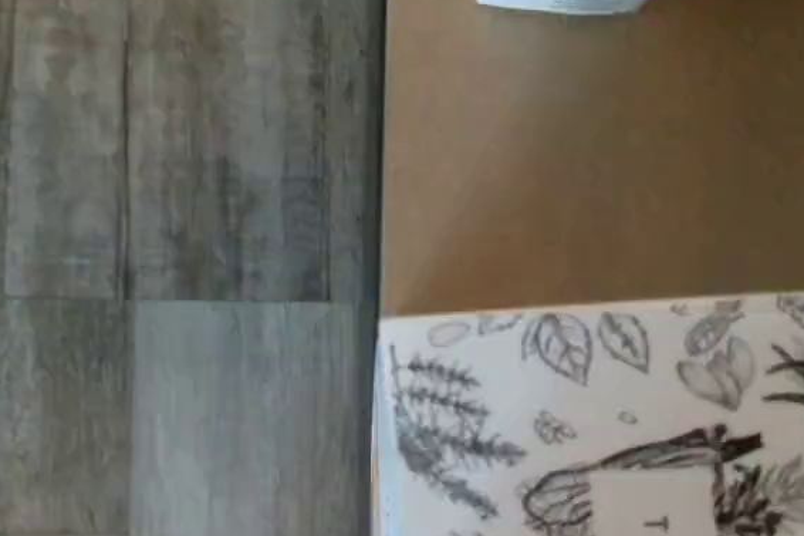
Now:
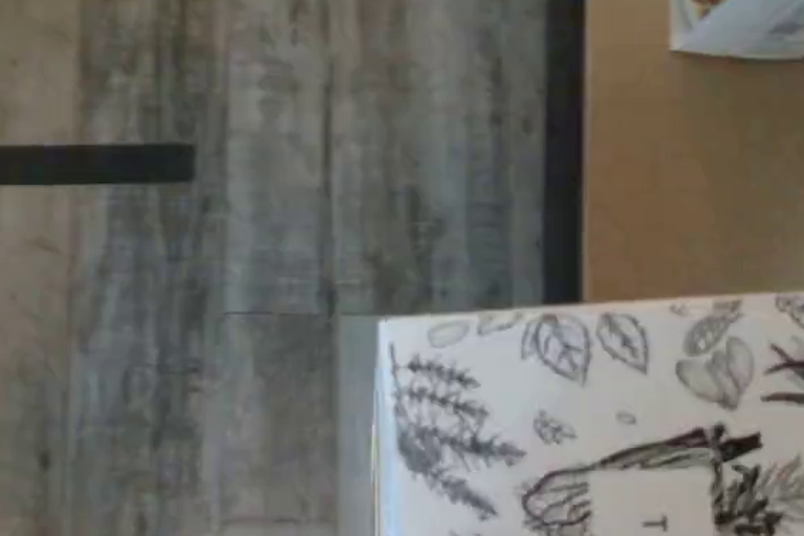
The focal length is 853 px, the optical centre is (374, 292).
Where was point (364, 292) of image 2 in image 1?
[165, 274]
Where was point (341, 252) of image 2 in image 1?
[140, 229]
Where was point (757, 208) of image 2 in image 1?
[570, 179]
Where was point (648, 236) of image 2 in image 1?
[450, 210]
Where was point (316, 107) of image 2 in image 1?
[112, 66]
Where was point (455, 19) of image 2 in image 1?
out of view
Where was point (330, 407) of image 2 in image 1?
[123, 403]
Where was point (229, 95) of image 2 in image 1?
[13, 51]
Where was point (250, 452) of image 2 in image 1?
[30, 455]
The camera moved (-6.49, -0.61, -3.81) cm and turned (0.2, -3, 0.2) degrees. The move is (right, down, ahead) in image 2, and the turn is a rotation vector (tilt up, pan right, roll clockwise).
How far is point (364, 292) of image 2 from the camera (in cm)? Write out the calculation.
In image 1: (165, 274)
Lens distortion: small
Without the rotation = (165, 274) rotated by (-0.2, 3, -0.2) degrees = (212, 278)
Parallax in x = 212 − 364 = -152 px
Pixels from centre = 212 − 374 = -162 px
Depth = (focal length × move right − pixels from centre × move ahead) ÷ parallax = (853 × (-6.49) − (-162) × (-3.81)) ÷ (-152) = (-5535.97 − 617.22) ÷ (-152) = -6153.19 ÷ (-152) = 40.5 cm
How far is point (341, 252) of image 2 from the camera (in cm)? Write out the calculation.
In image 1: (140, 229)
Lens distortion: small
Without the rotation = (140, 229) rotated by (-0.2, 3, -0.2) degrees = (187, 234)
Parallax in x = 187 − 341 = -154 px
Pixels from centre = 187 − 374 = -187 px
Depth = (focal length × move right − pixels from centre × move ahead) ÷ parallax = (853 × (-6.49) − (-187) × (-3.81)) ÷ (-154) = (-5535.97 − 712.47) ÷ (-154) = -6248.44 ÷ (-154) = 40.6 cm
